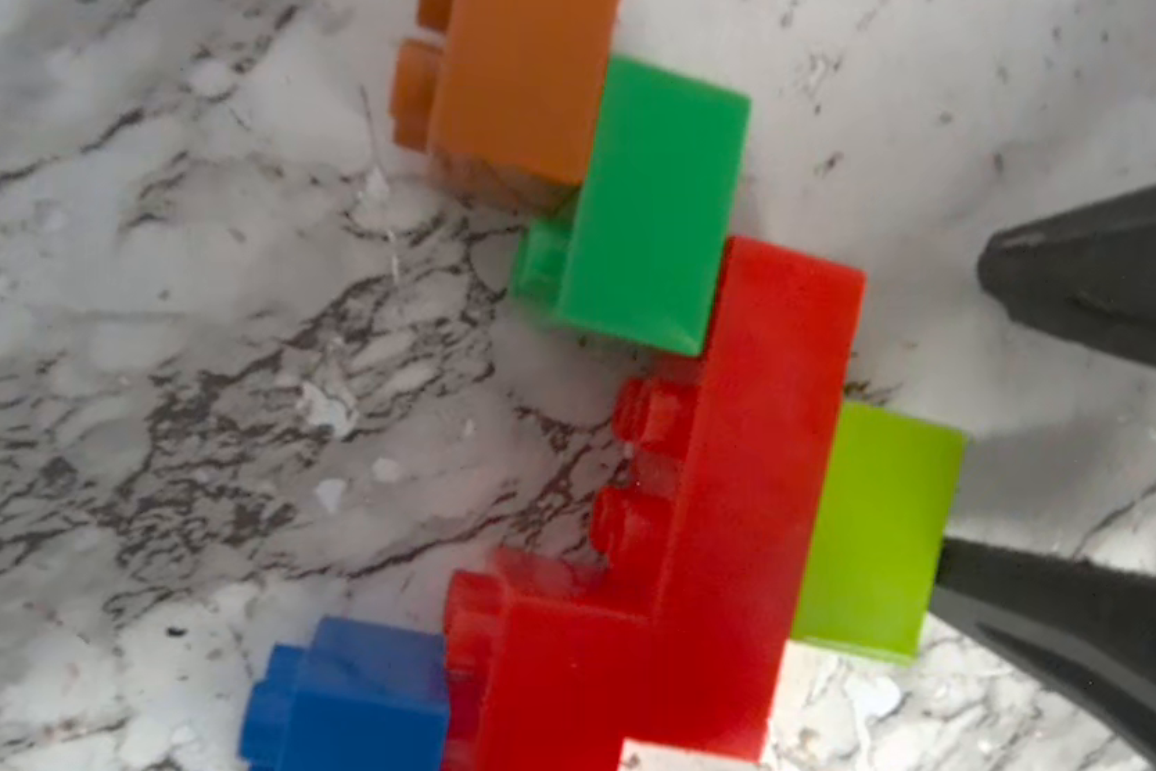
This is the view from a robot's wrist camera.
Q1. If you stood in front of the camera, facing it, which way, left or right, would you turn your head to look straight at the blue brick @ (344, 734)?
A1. right

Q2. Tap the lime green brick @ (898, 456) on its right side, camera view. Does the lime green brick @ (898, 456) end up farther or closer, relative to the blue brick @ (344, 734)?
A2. closer

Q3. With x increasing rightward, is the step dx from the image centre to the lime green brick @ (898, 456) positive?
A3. yes

